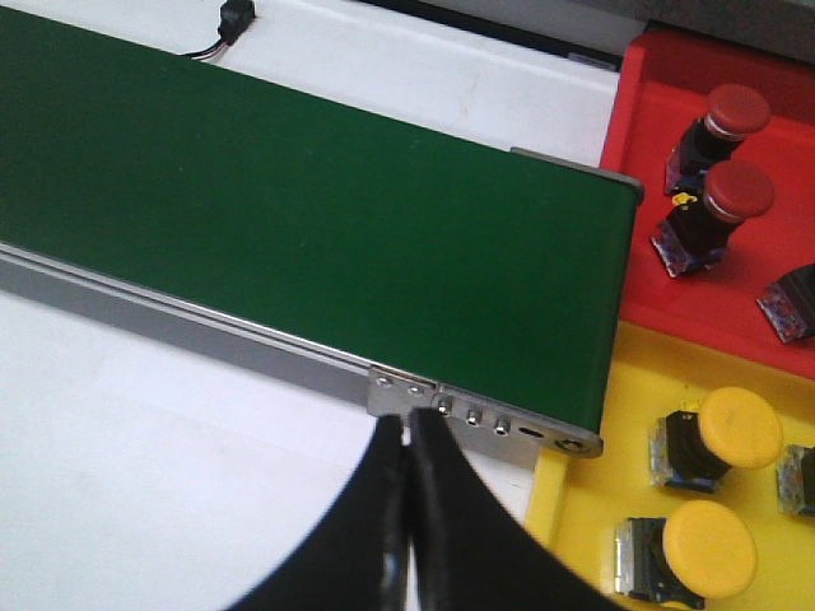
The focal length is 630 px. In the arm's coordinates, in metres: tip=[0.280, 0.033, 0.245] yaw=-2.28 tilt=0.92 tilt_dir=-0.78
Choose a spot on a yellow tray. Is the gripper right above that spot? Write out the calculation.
Yellow tray: pixel (581, 497)
Where the gripper would land: (379, 601)
Offset right in the picture ≈ 0.109 m
Offset up in the picture ≈ 0.050 m
Picture right, in the arm's axes = (cos(yaw), sin(yaw)) = (cos(-2.28), sin(-2.28)) = (-0.651, -0.759)
Picture up, in the arm's axes = (-sin(yaw), cos(yaw)) = (0.759, -0.651)
Move = offset right × picture right + offset up × picture up = 0.109 × (-0.651, -0.759) + 0.050 × (0.759, -0.651) = (-0.033, -0.115) m
Target = tip + move = (0.280, 0.033) + (-0.033, -0.115) = (0.247, -0.082) m
Distance to move = √((-0.033)² + (-0.115)²) = 0.120 m
Lined up (within 0.02 m)? 0.120 ≥ 0.02, so no
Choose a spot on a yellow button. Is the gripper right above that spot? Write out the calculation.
Yellow button: pixel (708, 546)
Where the gripper would land: (379, 601)
Offset right in the picture ≈ 0.132 m
Offset up in the picture ≈ 0.012 m
Picture right, in the arm's axes = (cos(yaw), sin(yaw)) = (cos(-2.28), sin(-2.28)) = (-0.651, -0.759)
Picture up, in the arm's axes = (-sin(yaw), cos(yaw)) = (0.759, -0.651)
Move = offset right × picture right + offset up × picture up = 0.132 × (-0.651, -0.759) + 0.012 × (0.759, -0.651) = (-0.077, -0.108) m
Target = tip + move = (0.280, 0.033) + (-0.077, -0.108) = (0.203, -0.075) m
Distance to move = √((-0.077)² + (-0.108)²) = 0.133 m
Lined up (within 0.02 m)? 0.133 ≥ 0.02, so no
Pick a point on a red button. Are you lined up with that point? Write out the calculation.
Red button: pixel (736, 107)
Where the gripper would land: (379, 601)
Offset right in the picture ≈ 0.208 m
Offset up in the picture ≈ 0.255 m
Picture right, in the arm's axes = (cos(yaw), sin(yaw)) = (cos(-2.28), sin(-2.28)) = (-0.651, -0.759)
Picture up, in the arm's axes = (-sin(yaw), cos(yaw)) = (0.759, -0.651)
Move = offset right × picture right + offset up × picture up = 0.208 × (-0.651, -0.759) + 0.255 × (0.759, -0.651) = (0.058, -0.324) m
Target = tip + move = (0.280, 0.033) + (0.058, -0.324) = (0.338, -0.291) m
Distance to move = √(0.058² + (-0.324)²) = 0.329 m
Lined up (within 0.02 m)? 0.329 ≥ 0.02, so no
